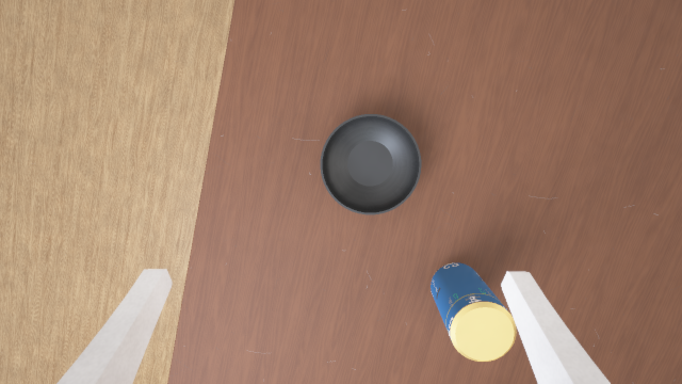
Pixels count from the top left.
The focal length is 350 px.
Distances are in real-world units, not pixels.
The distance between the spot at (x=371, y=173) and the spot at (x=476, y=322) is 212 mm.
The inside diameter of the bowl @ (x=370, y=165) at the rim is 117 mm.
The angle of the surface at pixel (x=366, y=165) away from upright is 90°.
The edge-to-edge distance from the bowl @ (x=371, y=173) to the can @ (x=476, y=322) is 107 mm.
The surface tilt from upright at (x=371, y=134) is 63°.
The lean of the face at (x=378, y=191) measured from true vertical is 62°.
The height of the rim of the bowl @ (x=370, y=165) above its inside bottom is 32 mm.
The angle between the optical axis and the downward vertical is 9°.
